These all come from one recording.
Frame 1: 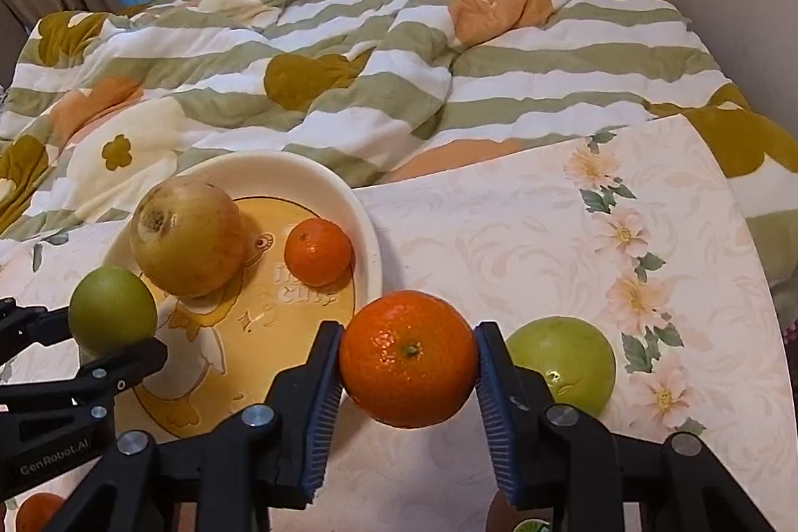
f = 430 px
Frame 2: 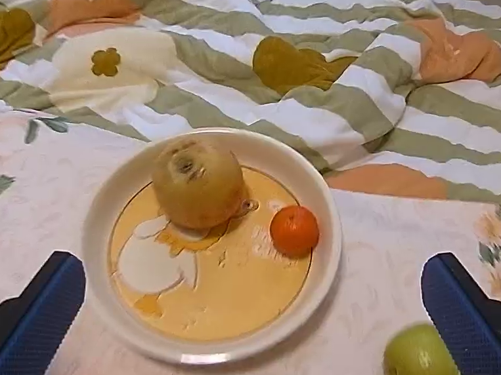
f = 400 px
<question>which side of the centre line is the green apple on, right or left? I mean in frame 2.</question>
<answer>right</answer>
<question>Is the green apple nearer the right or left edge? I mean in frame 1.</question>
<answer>right</answer>
